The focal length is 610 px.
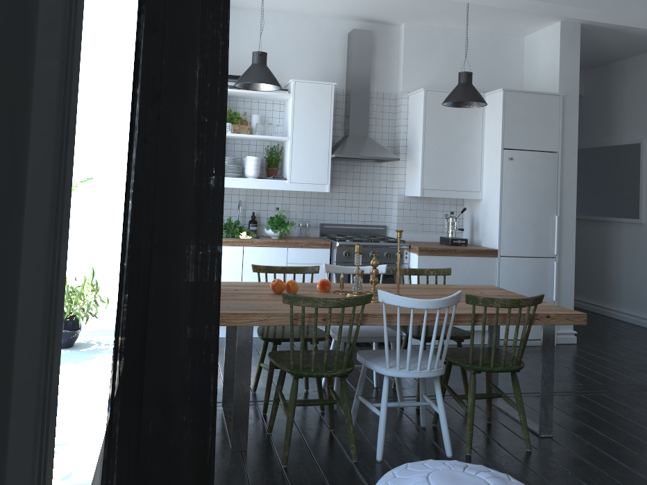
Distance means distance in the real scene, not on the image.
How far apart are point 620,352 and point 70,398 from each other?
5.38m

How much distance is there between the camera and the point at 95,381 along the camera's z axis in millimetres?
1711

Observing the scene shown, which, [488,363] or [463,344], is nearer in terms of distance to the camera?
[488,363]

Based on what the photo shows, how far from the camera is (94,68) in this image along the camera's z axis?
218cm

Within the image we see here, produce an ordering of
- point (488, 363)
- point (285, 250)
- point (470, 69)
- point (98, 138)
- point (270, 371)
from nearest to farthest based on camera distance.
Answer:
point (98, 138)
point (488, 363)
point (270, 371)
point (285, 250)
point (470, 69)

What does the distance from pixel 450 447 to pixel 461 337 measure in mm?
907

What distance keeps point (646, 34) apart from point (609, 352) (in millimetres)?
3215

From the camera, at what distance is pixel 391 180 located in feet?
20.6

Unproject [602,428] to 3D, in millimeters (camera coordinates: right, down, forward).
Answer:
(1650, 1089, 3828)

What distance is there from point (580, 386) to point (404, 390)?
53.5 inches

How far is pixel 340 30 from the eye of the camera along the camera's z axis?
6.02 metres

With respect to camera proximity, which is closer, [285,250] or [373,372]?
[373,372]

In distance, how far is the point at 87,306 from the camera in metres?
1.98

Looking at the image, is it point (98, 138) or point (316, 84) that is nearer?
point (98, 138)

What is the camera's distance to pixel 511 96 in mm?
5608

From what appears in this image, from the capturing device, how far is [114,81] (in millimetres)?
2201

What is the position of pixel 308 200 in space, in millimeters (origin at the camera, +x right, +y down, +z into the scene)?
(-149, -423, 6089)

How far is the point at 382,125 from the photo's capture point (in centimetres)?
621

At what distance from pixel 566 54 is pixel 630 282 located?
293cm

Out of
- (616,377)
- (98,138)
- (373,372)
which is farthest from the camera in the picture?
(616,377)

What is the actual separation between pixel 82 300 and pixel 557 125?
16.3 ft

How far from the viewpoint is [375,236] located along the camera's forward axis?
6.27 metres

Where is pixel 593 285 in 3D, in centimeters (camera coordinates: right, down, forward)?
(337, 53, 785)
